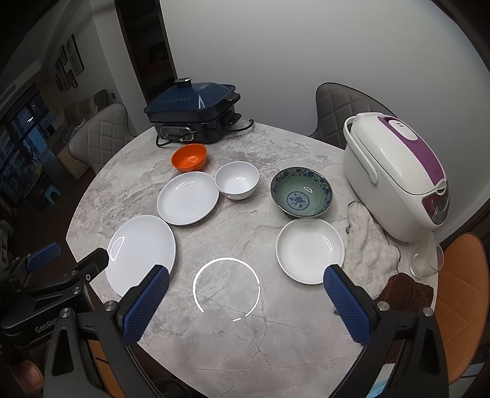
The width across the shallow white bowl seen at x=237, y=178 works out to eleven centimetres.
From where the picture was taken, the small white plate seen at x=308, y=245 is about thirty-nine centimetres away.
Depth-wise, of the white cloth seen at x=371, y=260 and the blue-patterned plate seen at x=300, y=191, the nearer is the white cloth.
